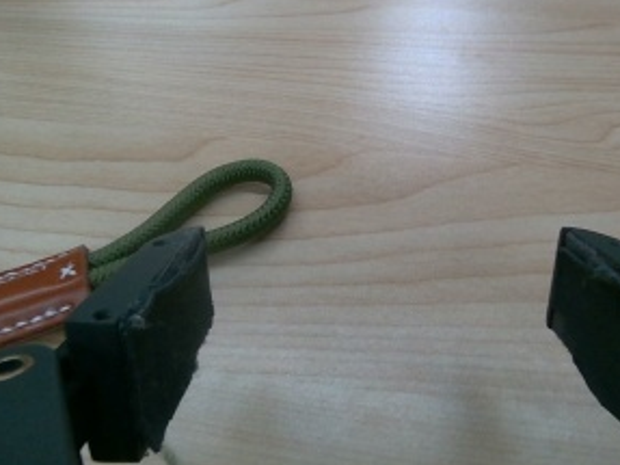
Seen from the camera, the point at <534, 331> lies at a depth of thirteen centimetres.
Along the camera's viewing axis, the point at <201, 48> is twenty-one centimetres out.
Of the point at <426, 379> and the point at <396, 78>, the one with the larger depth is the point at <396, 78>.
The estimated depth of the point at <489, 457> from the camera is eleven centimetres.
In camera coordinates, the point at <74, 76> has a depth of twenty centimetres.
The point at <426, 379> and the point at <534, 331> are three centimetres apart.
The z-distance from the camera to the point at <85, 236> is sixteen centimetres.
